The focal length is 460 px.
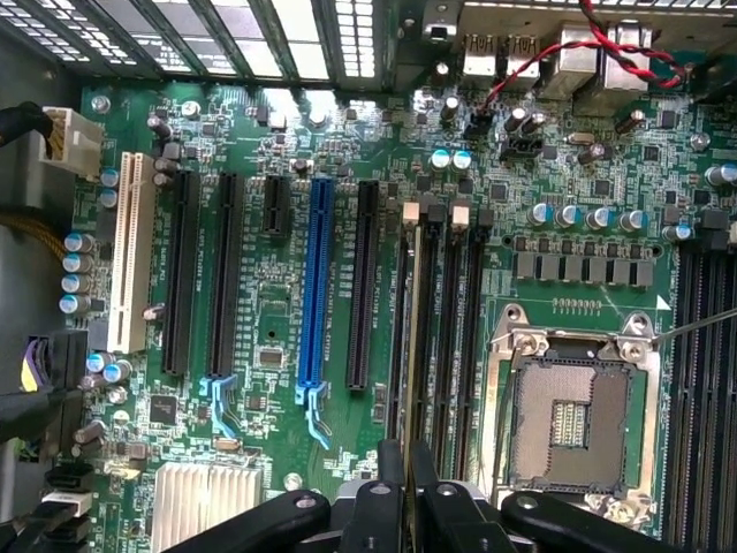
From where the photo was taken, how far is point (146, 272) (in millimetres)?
202

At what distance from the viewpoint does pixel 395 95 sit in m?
0.20

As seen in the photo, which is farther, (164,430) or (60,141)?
(164,430)

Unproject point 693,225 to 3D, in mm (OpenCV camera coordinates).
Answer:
(146, -25, 200)

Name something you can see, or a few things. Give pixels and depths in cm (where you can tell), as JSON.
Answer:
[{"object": "open CPU socket", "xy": [570, 421], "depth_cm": 20.1}, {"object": "ram", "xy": [411, 346]}]

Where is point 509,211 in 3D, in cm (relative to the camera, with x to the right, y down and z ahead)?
(6.4, -3.2, 20.3)

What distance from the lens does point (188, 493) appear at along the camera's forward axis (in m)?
0.20

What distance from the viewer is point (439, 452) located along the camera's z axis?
0.20 meters

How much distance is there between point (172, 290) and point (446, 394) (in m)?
0.13

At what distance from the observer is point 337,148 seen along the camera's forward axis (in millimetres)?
206

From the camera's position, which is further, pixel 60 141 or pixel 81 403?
pixel 81 403

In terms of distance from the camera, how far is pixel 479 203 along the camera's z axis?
0.669ft

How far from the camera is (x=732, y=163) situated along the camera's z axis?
0.658 feet

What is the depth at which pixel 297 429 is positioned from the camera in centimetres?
20.4

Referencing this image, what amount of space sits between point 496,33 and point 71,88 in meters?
0.19

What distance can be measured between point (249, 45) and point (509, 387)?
0.587 ft

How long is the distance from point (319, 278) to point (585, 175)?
128 mm
